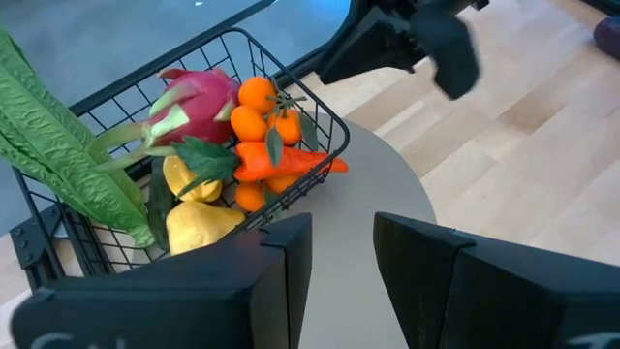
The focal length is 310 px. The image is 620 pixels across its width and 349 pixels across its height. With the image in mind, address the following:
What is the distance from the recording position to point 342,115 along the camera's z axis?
0.46 m

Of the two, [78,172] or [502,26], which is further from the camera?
[502,26]

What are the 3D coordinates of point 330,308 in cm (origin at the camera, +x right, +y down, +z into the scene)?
(2.1, 14.9, 35.4)

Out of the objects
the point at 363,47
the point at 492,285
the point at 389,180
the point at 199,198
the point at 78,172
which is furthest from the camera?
the point at 389,180

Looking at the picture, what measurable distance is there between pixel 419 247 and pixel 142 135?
0.32 m

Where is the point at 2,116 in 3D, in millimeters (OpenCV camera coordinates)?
(-256, -50, 257)

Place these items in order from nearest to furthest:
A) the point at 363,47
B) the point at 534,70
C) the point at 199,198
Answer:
the point at 363,47
the point at 199,198
the point at 534,70

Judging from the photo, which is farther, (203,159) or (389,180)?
(389,180)

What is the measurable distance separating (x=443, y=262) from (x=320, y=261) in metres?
0.33

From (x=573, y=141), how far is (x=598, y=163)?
40 millimetres

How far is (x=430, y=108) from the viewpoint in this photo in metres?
0.46

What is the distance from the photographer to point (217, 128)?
1.082 feet

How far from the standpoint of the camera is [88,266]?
0.37 metres

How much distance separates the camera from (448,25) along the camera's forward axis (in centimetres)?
19.6

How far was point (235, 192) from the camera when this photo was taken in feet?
1.37

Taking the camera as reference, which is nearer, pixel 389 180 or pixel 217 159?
pixel 217 159

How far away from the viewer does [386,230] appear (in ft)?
0.31

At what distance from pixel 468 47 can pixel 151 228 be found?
0.37 meters

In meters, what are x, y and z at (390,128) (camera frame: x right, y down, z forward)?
(0.113, -0.070, 0.451)

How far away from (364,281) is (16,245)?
1.394ft

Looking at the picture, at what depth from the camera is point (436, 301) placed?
0.218 feet

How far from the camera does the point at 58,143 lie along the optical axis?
284 millimetres

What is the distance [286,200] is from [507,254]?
342 millimetres
